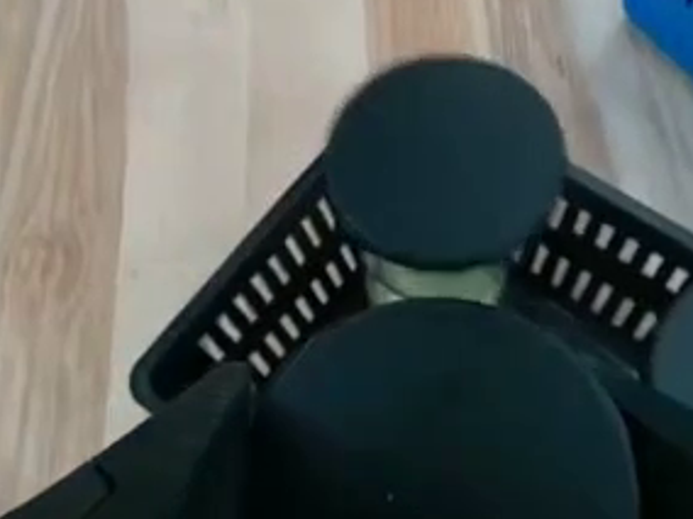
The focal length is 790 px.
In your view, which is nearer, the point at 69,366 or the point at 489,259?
the point at 489,259

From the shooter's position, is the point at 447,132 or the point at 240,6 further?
the point at 240,6

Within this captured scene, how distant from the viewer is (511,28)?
288 mm

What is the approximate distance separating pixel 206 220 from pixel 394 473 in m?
0.196

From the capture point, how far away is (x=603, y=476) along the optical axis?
0.081 m

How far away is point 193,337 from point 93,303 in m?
0.079

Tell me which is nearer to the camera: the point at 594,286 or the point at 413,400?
the point at 413,400

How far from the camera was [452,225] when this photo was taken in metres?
0.147

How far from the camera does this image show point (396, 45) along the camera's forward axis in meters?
0.291

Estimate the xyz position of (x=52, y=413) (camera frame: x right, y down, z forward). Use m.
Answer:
(-0.092, 0.048, 0.248)

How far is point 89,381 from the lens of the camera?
0.251 meters

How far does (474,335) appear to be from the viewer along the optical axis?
0.285 feet

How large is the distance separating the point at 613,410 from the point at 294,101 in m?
0.221

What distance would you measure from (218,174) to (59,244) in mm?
59

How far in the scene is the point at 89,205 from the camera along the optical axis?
0.910 feet

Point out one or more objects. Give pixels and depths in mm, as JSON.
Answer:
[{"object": "black tray", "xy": [272, 286], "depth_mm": 211}, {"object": "black disc", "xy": [445, 481], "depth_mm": 83}]

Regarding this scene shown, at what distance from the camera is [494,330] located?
3.42 inches

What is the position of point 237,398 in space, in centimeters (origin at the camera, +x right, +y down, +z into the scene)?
(-1.3, 1.6, 9.2)
